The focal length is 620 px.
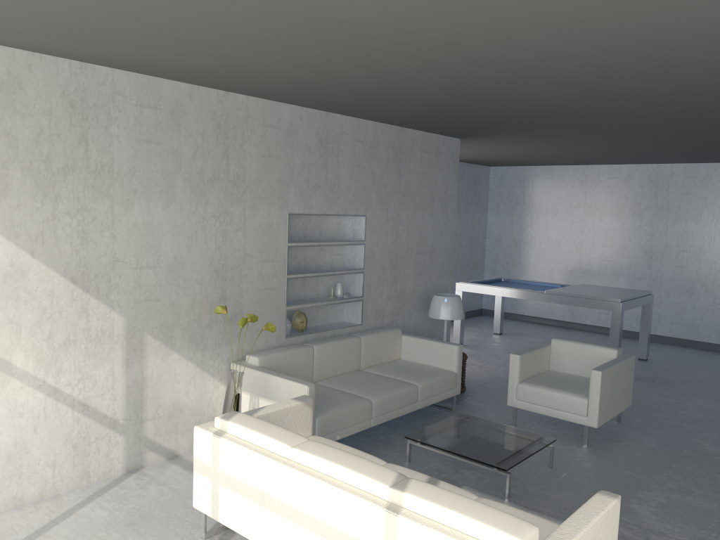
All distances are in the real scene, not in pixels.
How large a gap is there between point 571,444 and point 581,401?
34cm

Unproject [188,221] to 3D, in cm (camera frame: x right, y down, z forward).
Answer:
(-115, -32, 416)

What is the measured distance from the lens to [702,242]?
329 inches

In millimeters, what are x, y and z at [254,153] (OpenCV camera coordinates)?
(-767, -844, 4522)

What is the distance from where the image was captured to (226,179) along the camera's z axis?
436cm

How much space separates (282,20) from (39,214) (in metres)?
1.82

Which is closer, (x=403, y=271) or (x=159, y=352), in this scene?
(x=159, y=352)

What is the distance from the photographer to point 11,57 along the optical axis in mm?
3257

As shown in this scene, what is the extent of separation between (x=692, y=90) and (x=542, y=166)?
6.18m

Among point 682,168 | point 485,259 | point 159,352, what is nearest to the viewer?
point 159,352

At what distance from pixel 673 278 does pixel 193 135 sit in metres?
7.11

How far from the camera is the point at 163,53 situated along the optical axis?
3.26 meters

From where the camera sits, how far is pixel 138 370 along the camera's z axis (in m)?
3.98

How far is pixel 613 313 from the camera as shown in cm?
681

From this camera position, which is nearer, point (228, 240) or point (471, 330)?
point (228, 240)

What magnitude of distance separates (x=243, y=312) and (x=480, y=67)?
2.41 metres

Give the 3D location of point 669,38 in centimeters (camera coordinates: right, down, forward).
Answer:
(131, -98, 264)

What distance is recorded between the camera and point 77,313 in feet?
12.0

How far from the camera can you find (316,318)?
5.48 m

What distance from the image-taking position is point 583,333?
30.4 feet

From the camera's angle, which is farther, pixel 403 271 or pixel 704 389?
pixel 704 389

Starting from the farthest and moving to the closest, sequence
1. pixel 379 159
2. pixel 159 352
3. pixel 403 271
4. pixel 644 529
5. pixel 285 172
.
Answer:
pixel 403 271 → pixel 379 159 → pixel 285 172 → pixel 159 352 → pixel 644 529

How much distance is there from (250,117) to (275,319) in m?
1.53
